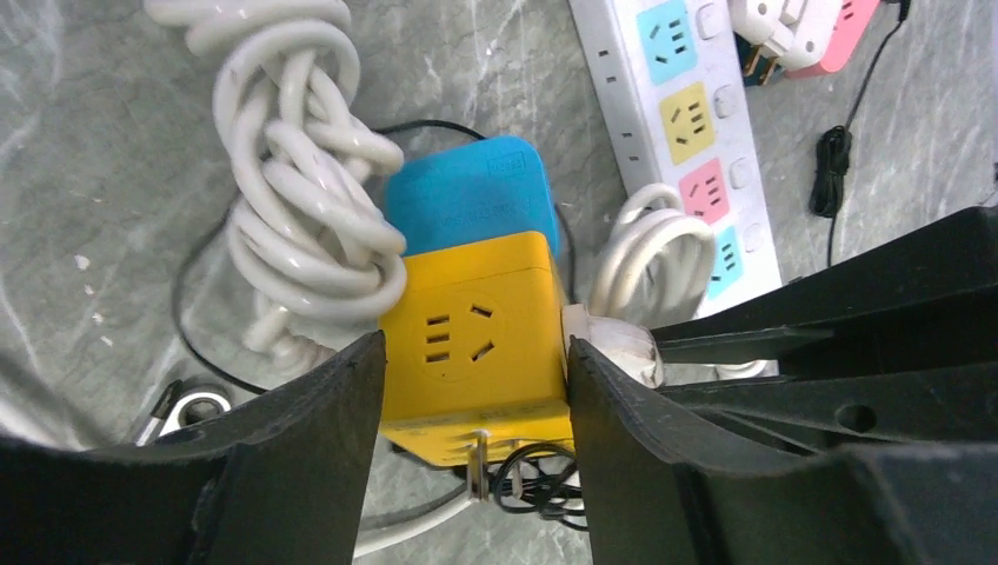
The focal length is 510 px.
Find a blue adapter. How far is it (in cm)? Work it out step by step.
Pixel: (470, 194)
Endpoints: (384, 193), (552, 198)
Size in pixels = √((552 - 384)² + (198 - 193)²) = 168 px
Physical size ≈ 6.4 cm
Depth = focal length · physical size / size in pixels = 510 · 6.4 / 168 = 19.4 cm
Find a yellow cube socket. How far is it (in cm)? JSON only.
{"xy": [477, 340], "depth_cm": 14.4}
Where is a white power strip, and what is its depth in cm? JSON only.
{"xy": [689, 143], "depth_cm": 26.7}
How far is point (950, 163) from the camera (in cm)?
47.7
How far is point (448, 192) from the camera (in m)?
0.187
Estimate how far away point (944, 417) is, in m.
0.130
